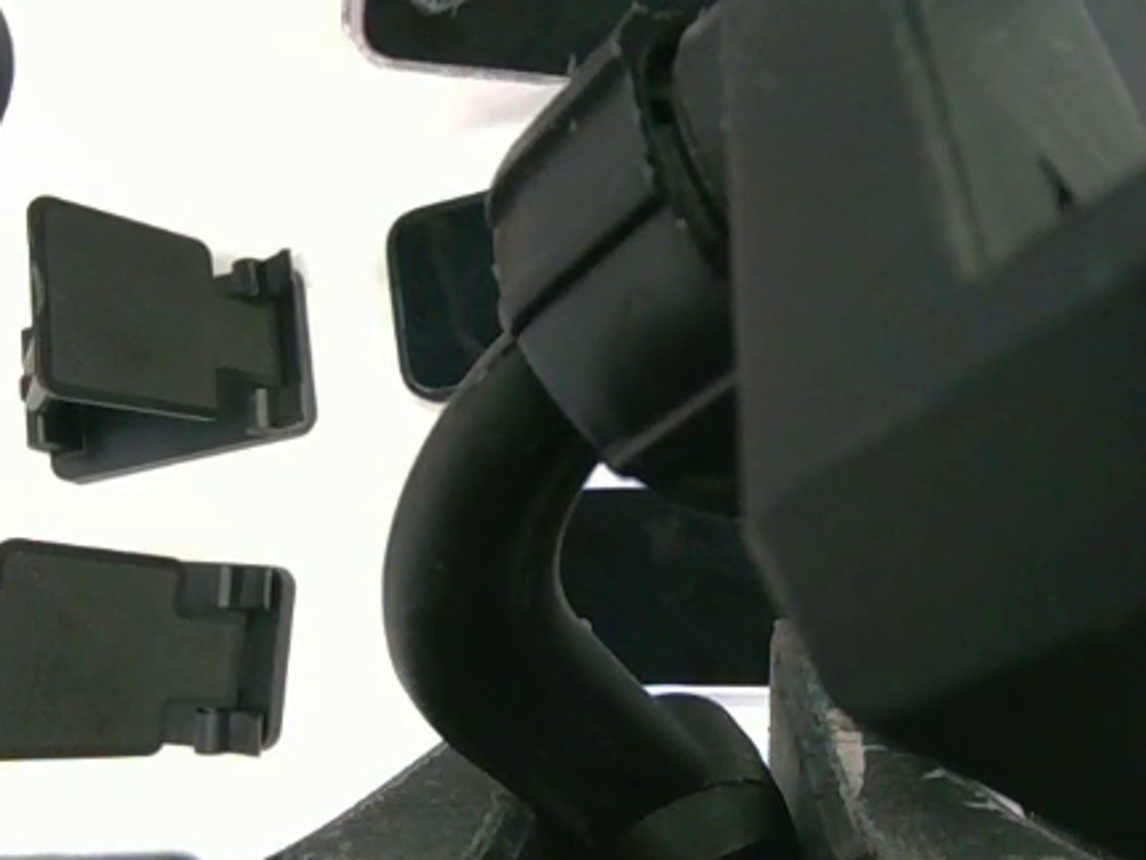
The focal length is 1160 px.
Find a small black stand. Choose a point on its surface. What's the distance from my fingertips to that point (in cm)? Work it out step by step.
Where the fingertips would meet: at (685, 648), depth ~ 14.9 cm
Small black stand: at (169, 355), depth ~ 39.7 cm
Forward = object depth - fingertip depth = 39.7 - 14.9 = 24.8 cm
Right of the fingertips ~ -18.2 cm
Down from the fingertips ~ -7.0 cm
Distance = sqrt(forward**2 + right**2 + down**2) = sqrt(24.8**2 + (-18.2)**2 + (-7.0)**2) = 31.5 cm
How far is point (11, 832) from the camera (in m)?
0.449
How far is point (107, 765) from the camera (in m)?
0.445
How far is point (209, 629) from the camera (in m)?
0.418
